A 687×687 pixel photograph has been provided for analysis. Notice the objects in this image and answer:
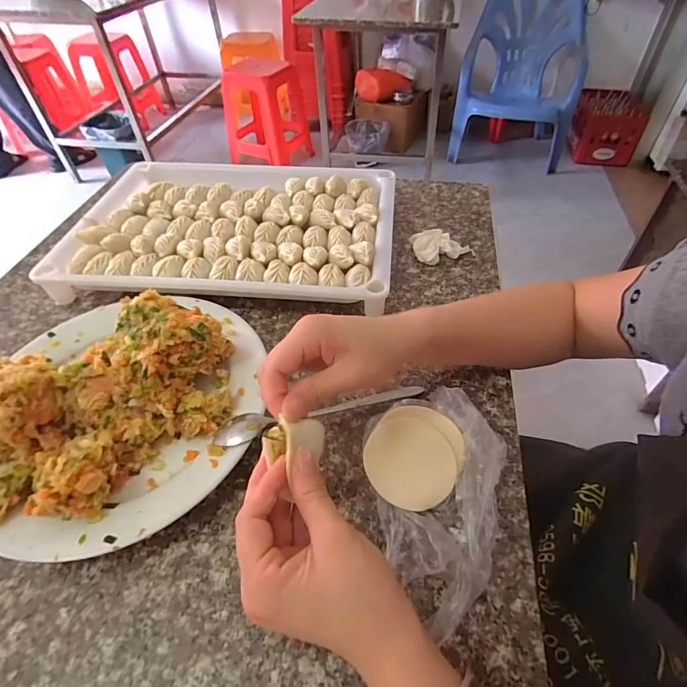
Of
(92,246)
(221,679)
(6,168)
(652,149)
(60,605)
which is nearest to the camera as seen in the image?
(221,679)

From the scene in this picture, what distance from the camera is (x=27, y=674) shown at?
0.269 metres

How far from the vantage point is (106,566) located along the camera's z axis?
30.6cm

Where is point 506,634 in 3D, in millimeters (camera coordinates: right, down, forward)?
(107, 187, 263)

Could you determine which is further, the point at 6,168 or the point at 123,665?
the point at 6,168

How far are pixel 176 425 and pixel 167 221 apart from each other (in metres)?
0.297

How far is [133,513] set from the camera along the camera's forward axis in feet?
1.012

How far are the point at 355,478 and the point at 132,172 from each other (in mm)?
537

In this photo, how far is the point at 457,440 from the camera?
1.081ft

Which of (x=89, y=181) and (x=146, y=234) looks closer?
(x=146, y=234)

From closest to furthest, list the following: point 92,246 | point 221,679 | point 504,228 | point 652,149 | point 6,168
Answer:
point 221,679 < point 92,246 < point 504,228 < point 652,149 < point 6,168

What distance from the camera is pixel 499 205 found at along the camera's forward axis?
1.875 meters

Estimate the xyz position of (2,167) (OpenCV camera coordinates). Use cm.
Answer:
(-176.2, -92.3, 222.6)

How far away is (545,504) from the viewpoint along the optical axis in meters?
0.433

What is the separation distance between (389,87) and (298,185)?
6.286 feet

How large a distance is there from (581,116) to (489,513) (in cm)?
267.6

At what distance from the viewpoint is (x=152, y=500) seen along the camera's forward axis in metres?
0.315

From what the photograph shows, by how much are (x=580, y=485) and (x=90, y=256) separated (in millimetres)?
601

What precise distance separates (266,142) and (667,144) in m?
2.037

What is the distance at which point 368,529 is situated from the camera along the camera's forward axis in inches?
12.21

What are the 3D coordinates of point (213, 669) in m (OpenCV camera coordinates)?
(-0.079, 0.201, 0.264)

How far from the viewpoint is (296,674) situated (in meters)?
0.259

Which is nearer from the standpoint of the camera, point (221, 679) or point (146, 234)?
point (221, 679)
